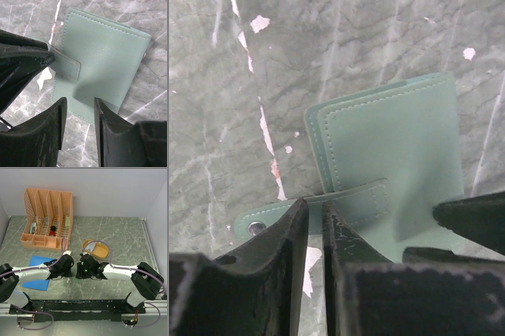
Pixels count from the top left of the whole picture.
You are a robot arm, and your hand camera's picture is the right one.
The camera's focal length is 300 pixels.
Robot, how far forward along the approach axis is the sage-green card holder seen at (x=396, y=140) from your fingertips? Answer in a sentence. Ignoring sideways offset, the sage-green card holder seen at (x=396, y=140) is ahead of the fingertips along the tool axis by 1.1 inches.
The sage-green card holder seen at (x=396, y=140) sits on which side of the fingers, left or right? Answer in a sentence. The sage-green card holder seen at (x=396, y=140) is positioned to the gripper's right.
